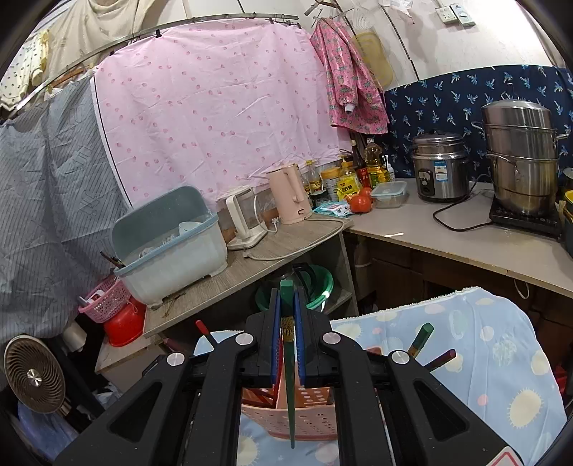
nearer item, pixel (341, 183) vs pixel (268, 424) - pixel (268, 424)
depth to pixel (144, 232) - 0.752 meters
depth of pixel (221, 143) - 0.873 meters
